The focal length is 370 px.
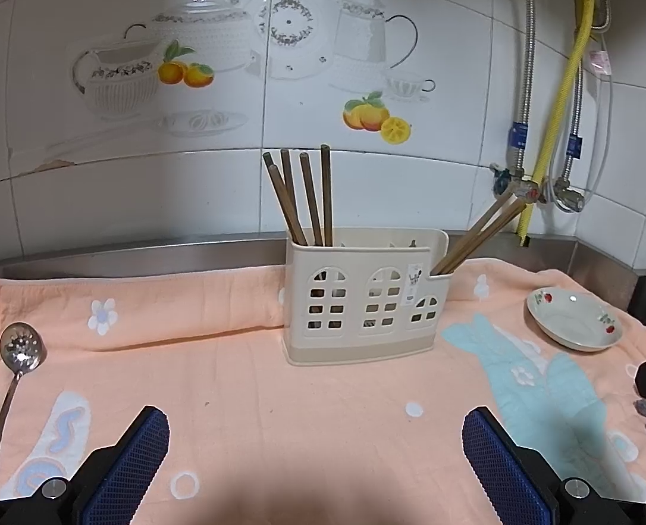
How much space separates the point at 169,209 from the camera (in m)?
0.42

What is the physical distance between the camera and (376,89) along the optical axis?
435 mm

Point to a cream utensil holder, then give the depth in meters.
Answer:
(364,303), 0.386 meters

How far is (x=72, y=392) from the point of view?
0.31 meters

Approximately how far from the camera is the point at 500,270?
0.57 meters

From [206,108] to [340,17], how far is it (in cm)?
20.0

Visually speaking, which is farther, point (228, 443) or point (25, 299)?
point (25, 299)

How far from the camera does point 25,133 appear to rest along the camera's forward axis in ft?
1.03

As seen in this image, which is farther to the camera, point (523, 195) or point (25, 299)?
point (523, 195)

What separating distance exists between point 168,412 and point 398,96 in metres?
0.46

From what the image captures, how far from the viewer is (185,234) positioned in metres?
0.43

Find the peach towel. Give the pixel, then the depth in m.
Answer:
(287, 458), 0.278 m

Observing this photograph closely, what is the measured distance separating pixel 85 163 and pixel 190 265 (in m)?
0.18

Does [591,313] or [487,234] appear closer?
[487,234]

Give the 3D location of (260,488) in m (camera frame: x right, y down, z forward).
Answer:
(-0.049, 0.177, 0.246)

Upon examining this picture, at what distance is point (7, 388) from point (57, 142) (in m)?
0.30

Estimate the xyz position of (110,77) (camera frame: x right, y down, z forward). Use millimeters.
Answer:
(-239, -222, 331)

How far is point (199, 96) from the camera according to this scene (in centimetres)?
37.7

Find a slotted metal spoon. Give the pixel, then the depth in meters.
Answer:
[19,368], 0.317 meters

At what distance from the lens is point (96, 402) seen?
0.30m
